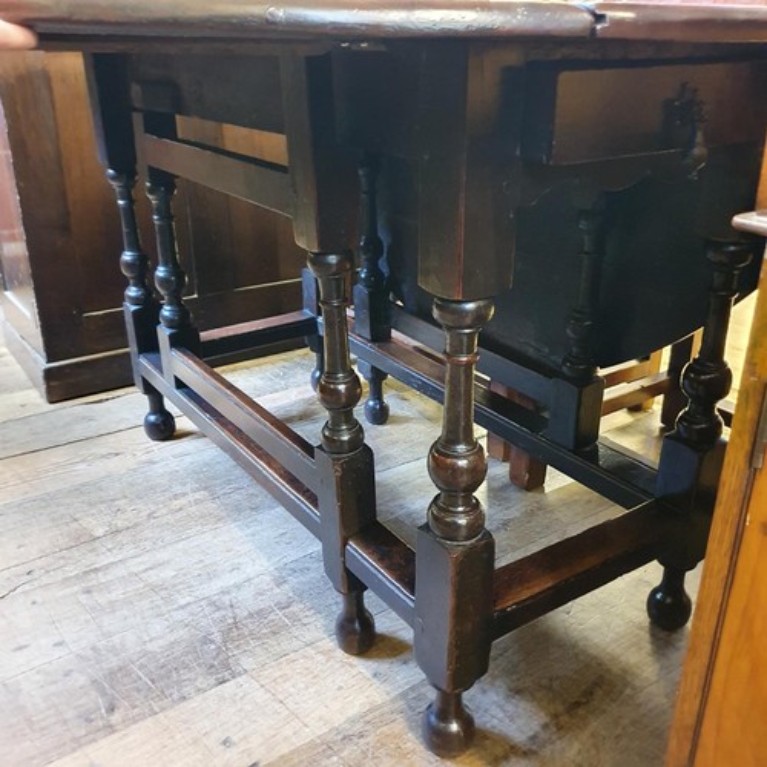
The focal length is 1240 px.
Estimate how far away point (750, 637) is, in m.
1.030
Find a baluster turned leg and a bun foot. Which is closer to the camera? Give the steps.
Baluster turned leg: at (456, 545), depth ≈ 124.6 cm
Bun foot: at (355, 625), depth ≈ 145.9 cm
Comparison: 124.6 < 145.9
Closer to the camera: baluster turned leg
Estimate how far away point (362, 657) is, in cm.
146.3
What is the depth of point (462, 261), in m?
1.142
